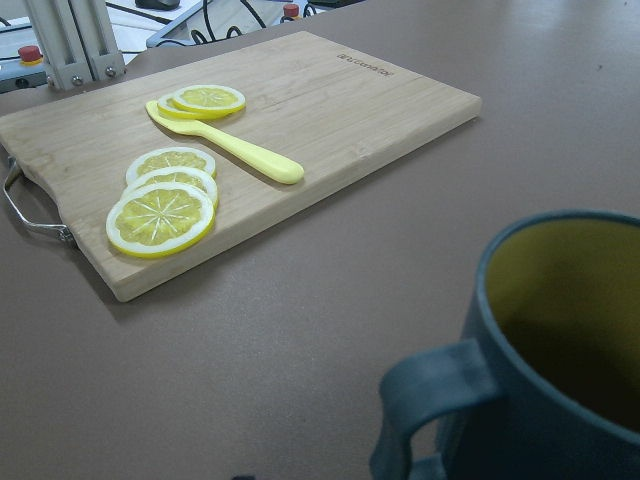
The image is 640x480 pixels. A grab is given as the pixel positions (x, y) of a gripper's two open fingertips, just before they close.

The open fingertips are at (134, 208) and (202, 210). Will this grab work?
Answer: No

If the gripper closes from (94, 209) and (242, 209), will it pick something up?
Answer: Yes

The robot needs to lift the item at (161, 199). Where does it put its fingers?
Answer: [[96, 215], [235, 211]]

